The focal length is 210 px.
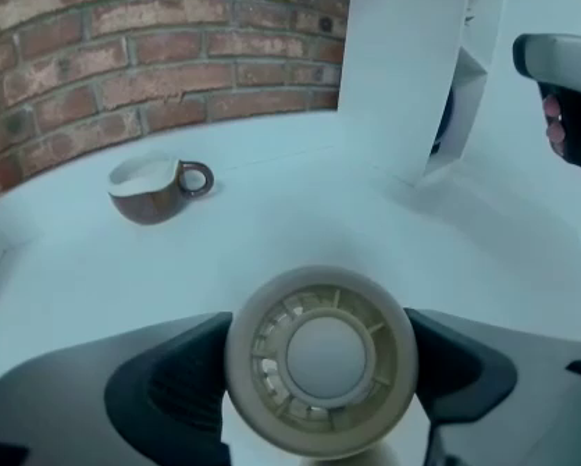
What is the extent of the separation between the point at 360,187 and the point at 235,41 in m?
0.372

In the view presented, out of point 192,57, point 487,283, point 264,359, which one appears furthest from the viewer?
point 192,57

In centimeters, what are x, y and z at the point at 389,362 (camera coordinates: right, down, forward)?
(4.2, 5.9, 8.0)

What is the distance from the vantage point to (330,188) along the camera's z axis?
33.9 cm

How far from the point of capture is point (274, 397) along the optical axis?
0.262 ft

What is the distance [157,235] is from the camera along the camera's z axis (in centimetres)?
25.8

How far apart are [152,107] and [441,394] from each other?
0.496 metres

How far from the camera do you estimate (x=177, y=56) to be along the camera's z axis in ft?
0.914

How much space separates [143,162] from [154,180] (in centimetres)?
7.2

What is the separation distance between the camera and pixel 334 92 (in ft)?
1.640

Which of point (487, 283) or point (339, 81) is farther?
point (339, 81)

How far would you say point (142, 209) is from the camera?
9.33 inches

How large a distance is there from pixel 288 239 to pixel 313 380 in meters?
0.188

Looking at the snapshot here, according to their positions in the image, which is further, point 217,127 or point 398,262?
point 217,127

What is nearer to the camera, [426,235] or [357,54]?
[426,235]

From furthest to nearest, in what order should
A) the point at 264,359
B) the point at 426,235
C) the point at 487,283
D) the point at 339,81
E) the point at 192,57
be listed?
the point at 339,81
the point at 192,57
the point at 426,235
the point at 487,283
the point at 264,359

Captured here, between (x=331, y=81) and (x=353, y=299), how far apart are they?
1.923ft

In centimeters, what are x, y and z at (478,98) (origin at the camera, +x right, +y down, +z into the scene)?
(46.2, -33.2, 33.5)

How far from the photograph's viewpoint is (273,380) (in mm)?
82

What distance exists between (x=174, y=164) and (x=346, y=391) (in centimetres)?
28.3

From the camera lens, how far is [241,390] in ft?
0.256

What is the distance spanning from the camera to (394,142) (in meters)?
0.349

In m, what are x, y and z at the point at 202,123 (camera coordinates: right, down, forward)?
(-0.183, -0.216, 0.381)
